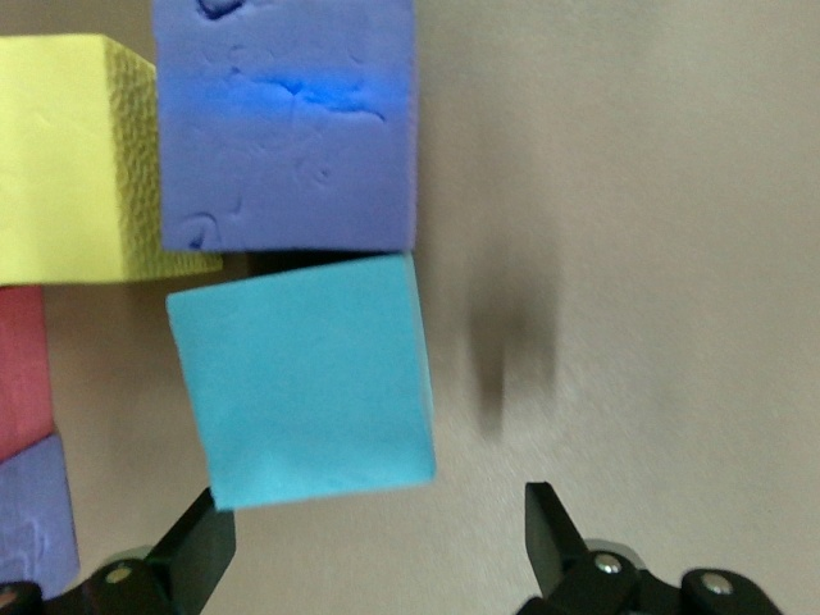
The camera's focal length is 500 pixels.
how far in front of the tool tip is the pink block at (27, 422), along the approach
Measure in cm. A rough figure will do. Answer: 2
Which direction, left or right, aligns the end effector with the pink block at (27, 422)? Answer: left
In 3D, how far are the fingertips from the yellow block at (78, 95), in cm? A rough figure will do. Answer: 14
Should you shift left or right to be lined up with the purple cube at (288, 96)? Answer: left
